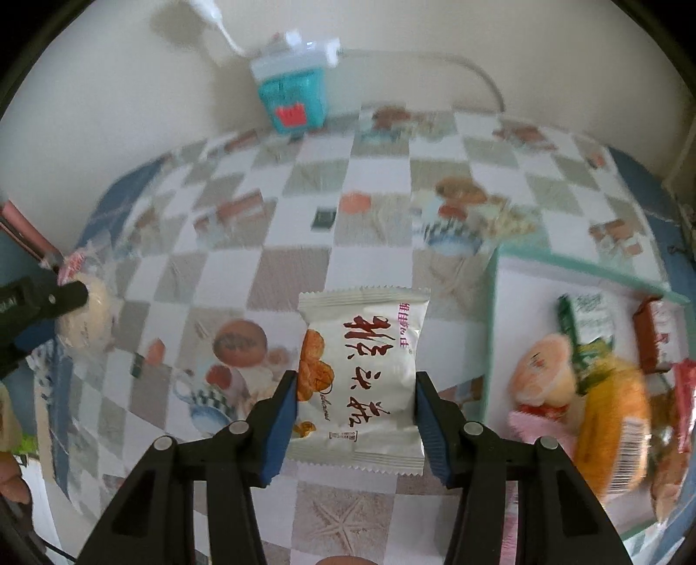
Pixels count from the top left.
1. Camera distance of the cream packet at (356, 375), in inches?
The cream packet at (356, 375) sits about 4.3 in away.
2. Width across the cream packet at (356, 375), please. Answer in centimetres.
Maybe 5.0 cm.
